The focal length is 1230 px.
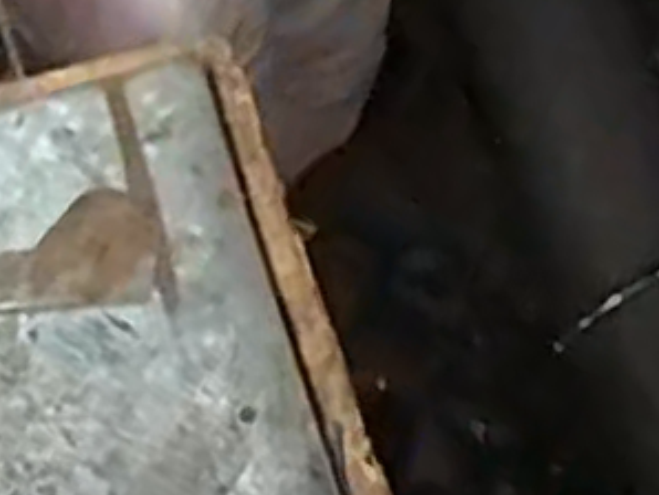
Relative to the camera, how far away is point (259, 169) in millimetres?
625

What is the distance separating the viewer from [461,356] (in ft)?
5.630

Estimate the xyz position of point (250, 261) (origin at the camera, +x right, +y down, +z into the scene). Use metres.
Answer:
(-0.038, 0.007, 0.590)

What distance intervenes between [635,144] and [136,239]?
125.7 centimetres

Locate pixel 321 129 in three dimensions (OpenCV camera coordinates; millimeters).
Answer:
(-11, -149, 1574)

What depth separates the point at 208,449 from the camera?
53.9 cm

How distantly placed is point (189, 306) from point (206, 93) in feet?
0.403

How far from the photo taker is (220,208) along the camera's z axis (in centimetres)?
60.4

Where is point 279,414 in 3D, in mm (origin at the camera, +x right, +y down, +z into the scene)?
(-22, 74, 547)

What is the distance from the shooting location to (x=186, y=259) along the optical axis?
587mm

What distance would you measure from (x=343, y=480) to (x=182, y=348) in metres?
0.095

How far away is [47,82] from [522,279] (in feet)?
3.831

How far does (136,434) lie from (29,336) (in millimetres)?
72

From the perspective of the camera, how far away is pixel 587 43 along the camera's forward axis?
175.1 centimetres

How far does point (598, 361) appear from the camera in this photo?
1565 millimetres

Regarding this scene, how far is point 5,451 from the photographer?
537mm

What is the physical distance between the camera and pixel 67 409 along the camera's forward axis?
0.549 meters
